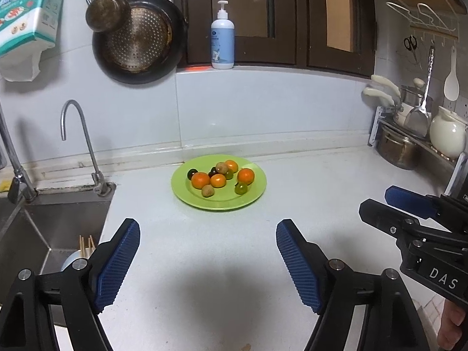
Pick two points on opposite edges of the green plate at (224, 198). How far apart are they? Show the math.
Actual span ~ 21.7 cm
Edges: (171, 182), (266, 182)
Span in the image = 266 - 171 = 95 px
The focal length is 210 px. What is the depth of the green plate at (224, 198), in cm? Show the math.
Depth = focal length * actual span / span in the image = 210 * 21.7 / 95 = 48.0 cm
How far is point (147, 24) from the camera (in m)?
0.37
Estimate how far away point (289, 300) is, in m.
0.24
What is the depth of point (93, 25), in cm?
31.2
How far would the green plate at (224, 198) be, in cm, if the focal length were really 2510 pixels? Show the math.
Depth = focal length * actual span / span in the image = 2510 * 21.7 / 95 = 573.3 cm
